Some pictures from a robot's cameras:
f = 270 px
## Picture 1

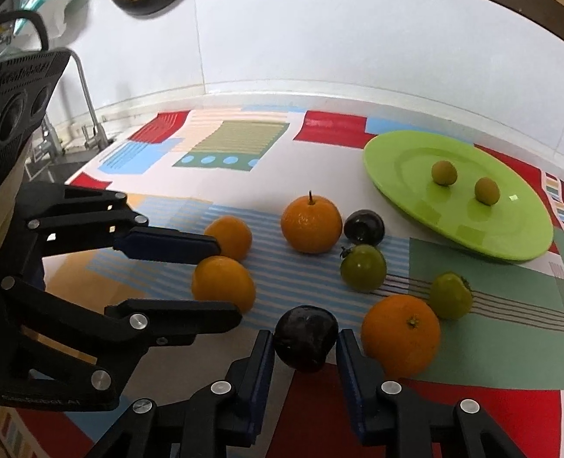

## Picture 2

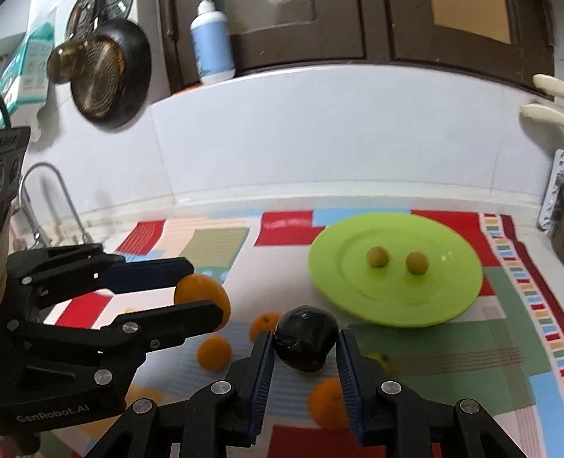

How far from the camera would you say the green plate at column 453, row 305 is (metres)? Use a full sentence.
From the lens, the green plate at column 453, row 305 is about 0.222 meters away.

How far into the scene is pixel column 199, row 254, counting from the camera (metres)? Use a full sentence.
Pixel column 199, row 254 is at a depth of 0.405 meters.

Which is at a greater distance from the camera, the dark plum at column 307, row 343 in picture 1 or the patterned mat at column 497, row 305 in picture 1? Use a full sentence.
Between the patterned mat at column 497, row 305 in picture 1 and the dark plum at column 307, row 343 in picture 1, the one that lies farther from the camera is the patterned mat.

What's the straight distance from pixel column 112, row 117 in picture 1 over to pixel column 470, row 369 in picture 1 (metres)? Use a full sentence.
Pixel column 470, row 369 in picture 1 lies at a distance from pixel column 112, row 117 in picture 1 of about 0.717 meters.

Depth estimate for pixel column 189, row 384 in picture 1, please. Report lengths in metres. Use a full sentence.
The camera sees pixel column 189, row 384 in picture 1 at a depth of 0.118 meters.

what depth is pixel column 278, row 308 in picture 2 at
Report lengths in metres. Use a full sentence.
Relative to the camera, pixel column 278, row 308 in picture 2 sits at a depth of 0.284 meters.

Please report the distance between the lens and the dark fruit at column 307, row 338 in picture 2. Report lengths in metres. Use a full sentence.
The dark fruit at column 307, row 338 in picture 2 appears at a camera distance of 0.101 meters.

